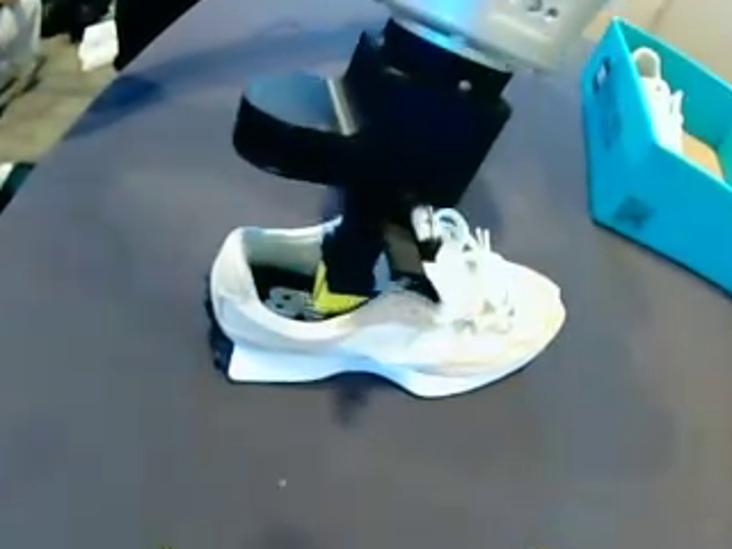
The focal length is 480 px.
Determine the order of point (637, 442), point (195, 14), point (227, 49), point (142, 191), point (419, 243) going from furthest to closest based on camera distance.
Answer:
1. point (195, 14)
2. point (227, 49)
3. point (142, 191)
4. point (637, 442)
5. point (419, 243)

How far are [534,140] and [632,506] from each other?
454 mm

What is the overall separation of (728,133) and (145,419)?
3.204 feet

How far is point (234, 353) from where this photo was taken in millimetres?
354

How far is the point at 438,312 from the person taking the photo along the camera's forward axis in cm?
32.3

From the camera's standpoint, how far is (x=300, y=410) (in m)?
0.362

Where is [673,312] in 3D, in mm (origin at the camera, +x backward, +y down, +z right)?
(-484, 24, 359)

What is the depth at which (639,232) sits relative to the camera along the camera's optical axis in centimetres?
51.7

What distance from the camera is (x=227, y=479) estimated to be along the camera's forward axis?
325 millimetres

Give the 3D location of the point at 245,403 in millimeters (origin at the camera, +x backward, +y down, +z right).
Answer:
(-359, 99, -94)

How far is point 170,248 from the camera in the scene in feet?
1.408

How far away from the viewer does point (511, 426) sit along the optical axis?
1.243 feet

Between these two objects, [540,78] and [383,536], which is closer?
[383,536]

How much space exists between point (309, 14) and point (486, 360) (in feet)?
2.083

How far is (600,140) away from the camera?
57.0 centimetres

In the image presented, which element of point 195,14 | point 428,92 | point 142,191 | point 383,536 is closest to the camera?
point 428,92

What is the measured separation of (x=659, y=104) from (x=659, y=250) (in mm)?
215

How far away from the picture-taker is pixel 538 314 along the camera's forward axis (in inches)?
14.67

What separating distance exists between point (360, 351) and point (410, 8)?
0.228 metres

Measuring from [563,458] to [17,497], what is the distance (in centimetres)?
46.8

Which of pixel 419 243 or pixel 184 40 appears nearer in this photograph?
pixel 419 243

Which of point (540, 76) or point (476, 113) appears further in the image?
point (540, 76)

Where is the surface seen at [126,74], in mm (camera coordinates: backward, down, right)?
(-579, -299, -323)
